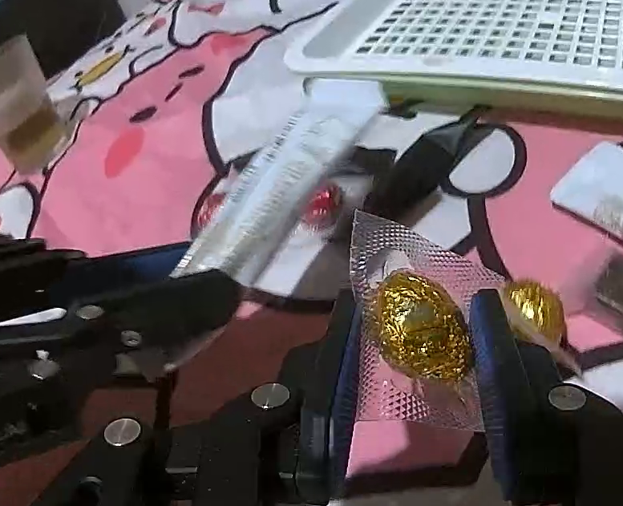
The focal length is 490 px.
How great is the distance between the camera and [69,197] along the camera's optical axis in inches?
13.87

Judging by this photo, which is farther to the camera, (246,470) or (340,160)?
(340,160)

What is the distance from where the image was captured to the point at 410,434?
0.168m

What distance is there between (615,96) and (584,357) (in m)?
0.126

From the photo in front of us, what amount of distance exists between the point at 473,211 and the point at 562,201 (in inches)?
1.69

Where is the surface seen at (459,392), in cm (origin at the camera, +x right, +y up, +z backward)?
(3.6, -3.6, -11.9)

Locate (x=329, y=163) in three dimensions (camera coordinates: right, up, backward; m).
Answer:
(0.006, 0.030, -0.166)

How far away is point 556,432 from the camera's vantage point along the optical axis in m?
0.072

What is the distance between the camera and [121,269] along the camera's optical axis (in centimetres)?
16.2

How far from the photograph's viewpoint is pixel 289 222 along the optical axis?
0.540 ft

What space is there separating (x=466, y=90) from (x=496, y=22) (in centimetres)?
10.2

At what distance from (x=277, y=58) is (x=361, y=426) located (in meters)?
0.301

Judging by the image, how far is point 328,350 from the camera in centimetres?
9.9

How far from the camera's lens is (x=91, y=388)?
0.356 feet

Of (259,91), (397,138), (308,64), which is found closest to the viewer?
(397,138)

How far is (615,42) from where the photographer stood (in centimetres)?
25.5
